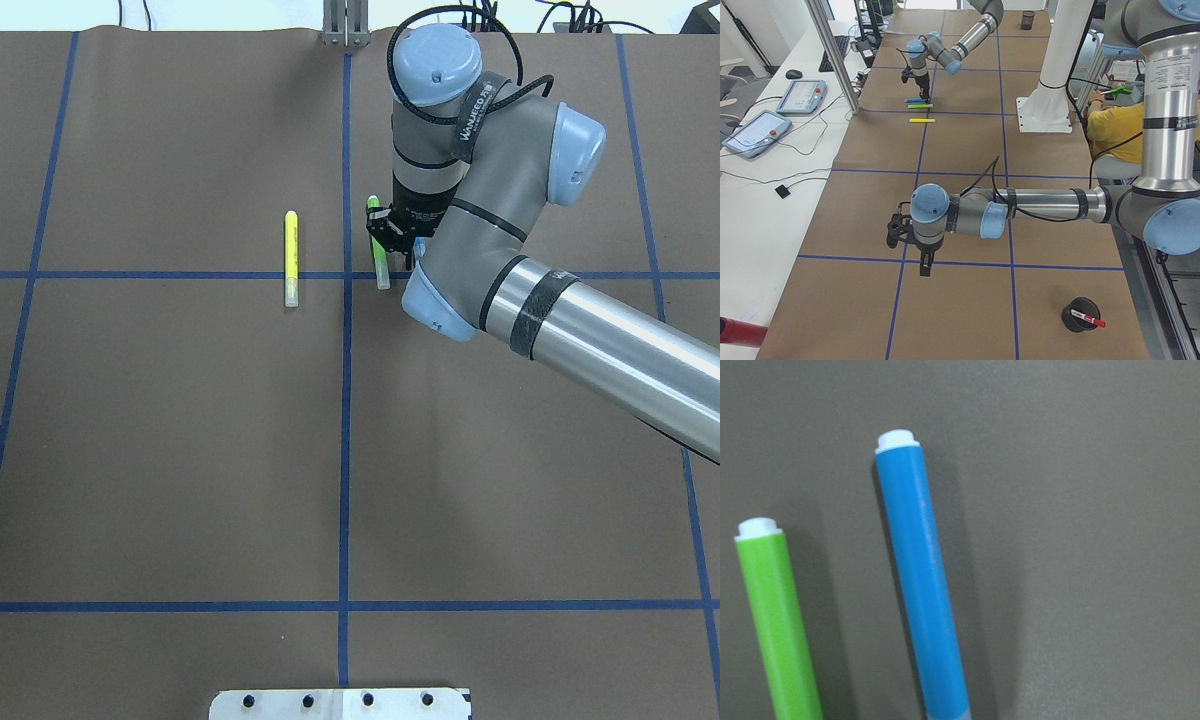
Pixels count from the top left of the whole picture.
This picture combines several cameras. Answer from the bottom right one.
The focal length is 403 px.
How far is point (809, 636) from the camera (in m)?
0.146
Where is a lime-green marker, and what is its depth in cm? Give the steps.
Pixel: (785, 644)
Endpoints: (759, 644), (804, 634)
Span in the image = √((804 - 759)² + (644 - 634)²) = 46 px
Actual span ≈ 1.5 cm
Distance = focal length × actual span / span in the image = 403 × 1.5 / 46 = 13.1 cm
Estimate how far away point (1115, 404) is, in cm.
14.5
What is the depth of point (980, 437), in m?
0.144
